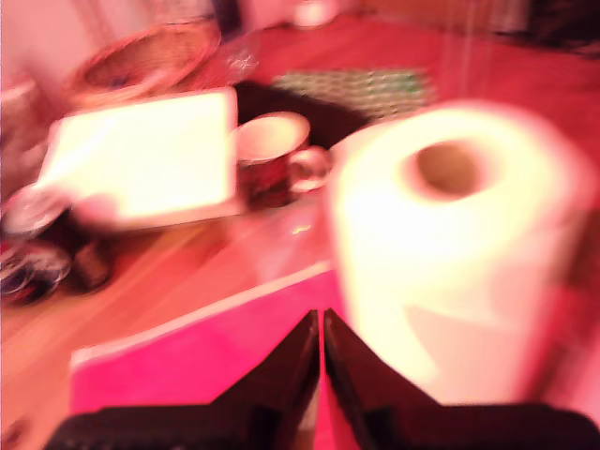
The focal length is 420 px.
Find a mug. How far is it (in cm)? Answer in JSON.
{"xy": [279, 169], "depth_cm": 46.4}
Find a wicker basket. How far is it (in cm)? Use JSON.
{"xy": [146, 65], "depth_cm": 64.3}
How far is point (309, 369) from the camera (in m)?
0.108
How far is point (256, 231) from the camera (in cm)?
47.2
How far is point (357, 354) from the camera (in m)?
0.100
